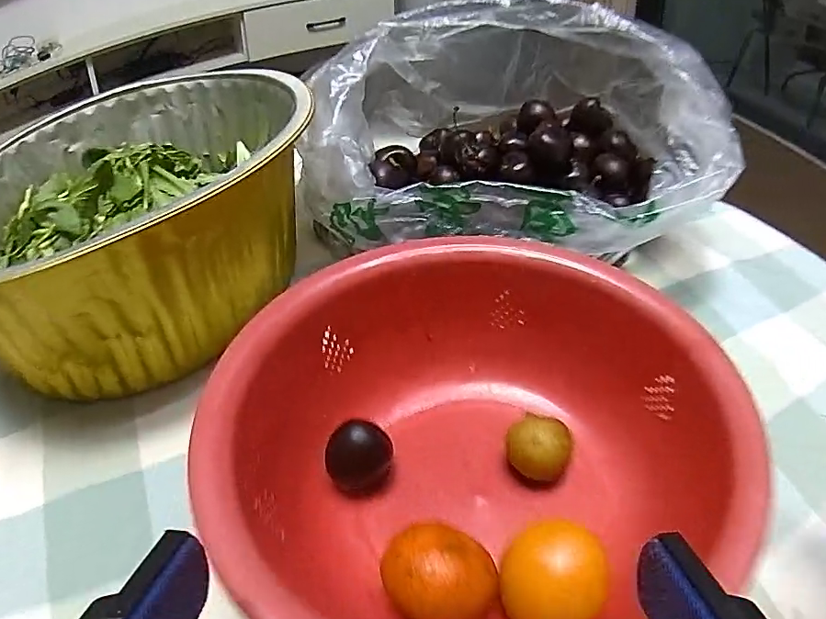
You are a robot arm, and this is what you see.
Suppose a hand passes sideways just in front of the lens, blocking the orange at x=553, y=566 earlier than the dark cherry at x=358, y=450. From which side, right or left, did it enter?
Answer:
Right
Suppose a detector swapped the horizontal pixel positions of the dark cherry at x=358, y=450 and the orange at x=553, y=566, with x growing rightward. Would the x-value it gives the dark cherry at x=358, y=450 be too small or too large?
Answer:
Too large
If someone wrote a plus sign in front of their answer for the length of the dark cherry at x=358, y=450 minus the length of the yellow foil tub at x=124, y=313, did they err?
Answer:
Yes
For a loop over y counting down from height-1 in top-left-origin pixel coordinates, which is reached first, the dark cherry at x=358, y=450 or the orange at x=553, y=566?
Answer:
The orange
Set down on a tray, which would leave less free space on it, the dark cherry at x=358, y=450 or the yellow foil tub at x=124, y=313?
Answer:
The yellow foil tub
